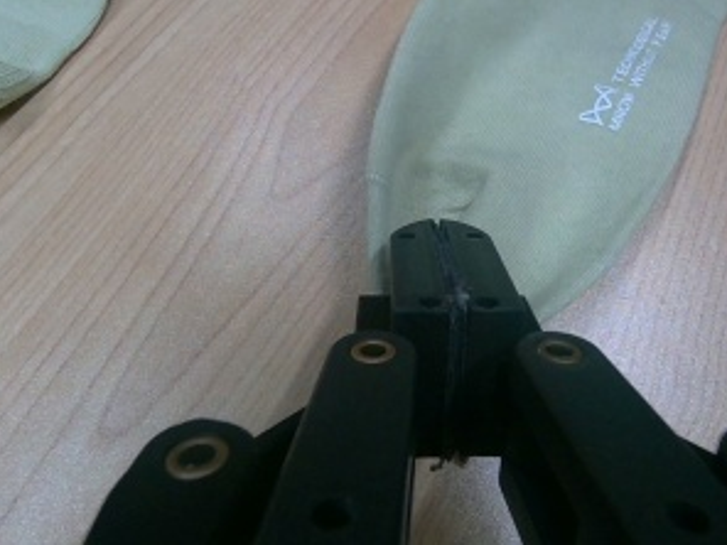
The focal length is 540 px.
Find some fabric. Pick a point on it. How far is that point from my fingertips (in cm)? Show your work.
Where the fingertips would meet: pixel (431, 286), depth ≈ 11.4 cm
Fabric: pixel (536, 119), depth ≈ 12.0 cm
Forward = object depth − fingertip depth = 12.0 − 11.4 = 0.6 cm
Right of the fingertips ≈ 2.4 cm
Down from the fingertips ≈ -3.7 cm
Distance = √(forward² + right² + down²) = √(0.6² + 2.4² + (-3.7)²) = 4.5 cm
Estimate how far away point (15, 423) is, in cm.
10.0
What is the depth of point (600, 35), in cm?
13.7
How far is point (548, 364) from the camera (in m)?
0.07
